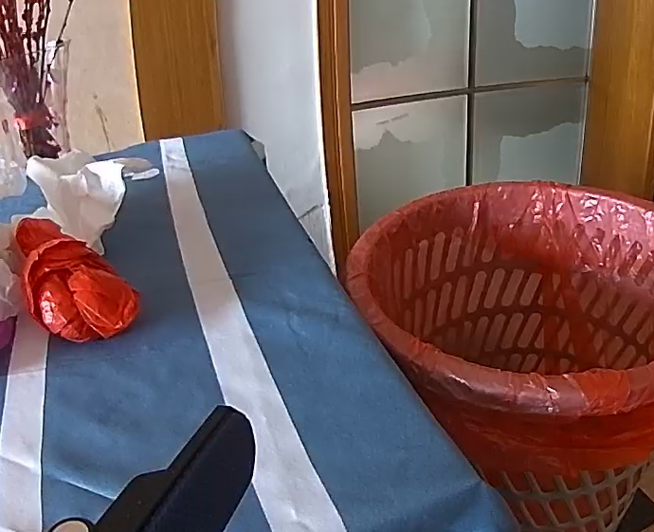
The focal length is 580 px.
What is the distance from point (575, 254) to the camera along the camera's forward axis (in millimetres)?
494

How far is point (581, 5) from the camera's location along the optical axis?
60.21 inches

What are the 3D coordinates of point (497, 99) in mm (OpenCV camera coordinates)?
(479, -486, 1596)

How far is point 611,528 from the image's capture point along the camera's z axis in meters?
0.430

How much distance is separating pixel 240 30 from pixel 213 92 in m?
0.123

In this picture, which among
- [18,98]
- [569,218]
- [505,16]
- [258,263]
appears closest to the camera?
[258,263]

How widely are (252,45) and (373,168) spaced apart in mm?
613

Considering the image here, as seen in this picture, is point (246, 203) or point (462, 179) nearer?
point (246, 203)

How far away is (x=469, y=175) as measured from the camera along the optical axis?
1.685 metres

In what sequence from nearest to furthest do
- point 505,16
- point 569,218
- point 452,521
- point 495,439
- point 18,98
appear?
point 452,521 < point 495,439 < point 569,218 < point 18,98 < point 505,16

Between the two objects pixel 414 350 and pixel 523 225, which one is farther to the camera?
pixel 523 225

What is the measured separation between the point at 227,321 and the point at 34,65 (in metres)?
0.528

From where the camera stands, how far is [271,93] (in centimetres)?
110.2

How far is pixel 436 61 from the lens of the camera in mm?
1487

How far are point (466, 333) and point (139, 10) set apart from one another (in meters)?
0.798

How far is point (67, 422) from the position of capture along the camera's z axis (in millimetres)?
278

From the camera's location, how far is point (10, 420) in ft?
0.920

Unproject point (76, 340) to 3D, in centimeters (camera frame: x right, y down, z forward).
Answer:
(-15.5, 4.5, 33.0)

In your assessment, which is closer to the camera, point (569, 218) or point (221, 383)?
point (221, 383)

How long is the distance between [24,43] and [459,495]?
70.6 cm

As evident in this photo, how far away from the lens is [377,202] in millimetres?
1627

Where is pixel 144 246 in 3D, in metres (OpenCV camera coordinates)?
(-0.145, -0.014, 0.446)

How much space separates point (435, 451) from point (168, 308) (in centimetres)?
19.9
